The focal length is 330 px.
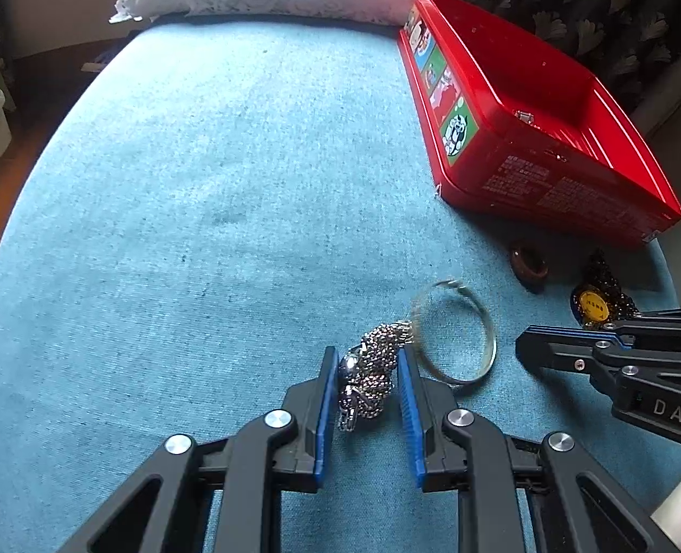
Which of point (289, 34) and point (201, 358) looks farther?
point (289, 34)

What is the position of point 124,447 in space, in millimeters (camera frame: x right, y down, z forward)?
(-82, 64, 93)

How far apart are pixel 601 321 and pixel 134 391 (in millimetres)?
255

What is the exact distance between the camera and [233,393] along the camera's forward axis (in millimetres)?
113

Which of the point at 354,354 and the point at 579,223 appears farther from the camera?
the point at 579,223

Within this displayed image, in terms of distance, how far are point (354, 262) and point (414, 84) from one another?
166 millimetres

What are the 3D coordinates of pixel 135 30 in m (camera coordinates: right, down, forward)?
(-0.209, -0.237, 0.210)

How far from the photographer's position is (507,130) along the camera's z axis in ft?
0.422

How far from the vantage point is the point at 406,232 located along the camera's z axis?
0.538 feet

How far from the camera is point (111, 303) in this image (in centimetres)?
11.5

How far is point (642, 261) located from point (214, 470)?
36.7 cm

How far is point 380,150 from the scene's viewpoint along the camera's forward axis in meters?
0.187

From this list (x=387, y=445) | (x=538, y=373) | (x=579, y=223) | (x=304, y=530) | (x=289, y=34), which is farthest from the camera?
(x=289, y=34)

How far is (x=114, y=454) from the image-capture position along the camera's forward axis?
90mm

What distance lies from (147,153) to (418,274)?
0.514ft

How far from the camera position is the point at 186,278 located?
12.8 centimetres

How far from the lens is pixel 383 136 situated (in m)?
0.193

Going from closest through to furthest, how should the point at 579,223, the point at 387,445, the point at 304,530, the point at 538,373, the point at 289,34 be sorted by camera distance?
the point at 304,530, the point at 387,445, the point at 538,373, the point at 579,223, the point at 289,34

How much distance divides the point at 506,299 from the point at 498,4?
3.004ft

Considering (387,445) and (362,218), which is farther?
(362,218)

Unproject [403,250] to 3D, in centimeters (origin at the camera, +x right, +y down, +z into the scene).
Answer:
(3.1, -1.3, 15.8)

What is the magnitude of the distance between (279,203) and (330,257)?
0.119 feet

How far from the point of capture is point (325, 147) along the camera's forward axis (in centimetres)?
17.6
